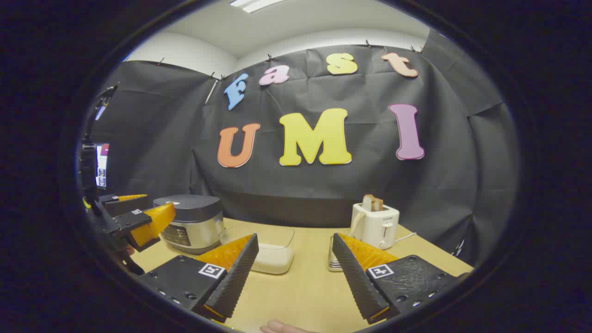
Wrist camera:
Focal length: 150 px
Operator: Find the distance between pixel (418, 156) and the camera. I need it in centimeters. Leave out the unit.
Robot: 50.1
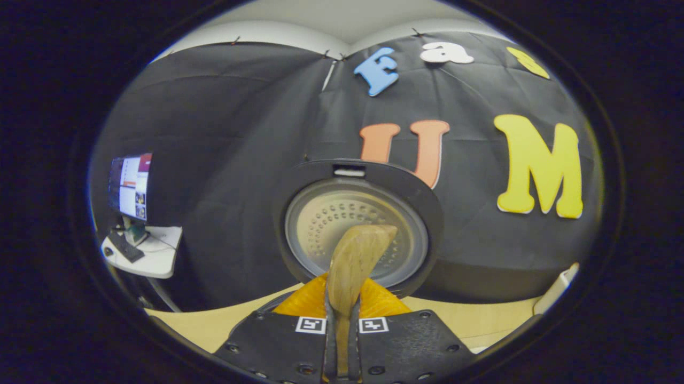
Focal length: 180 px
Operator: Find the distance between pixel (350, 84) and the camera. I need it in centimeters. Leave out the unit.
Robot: 69.0
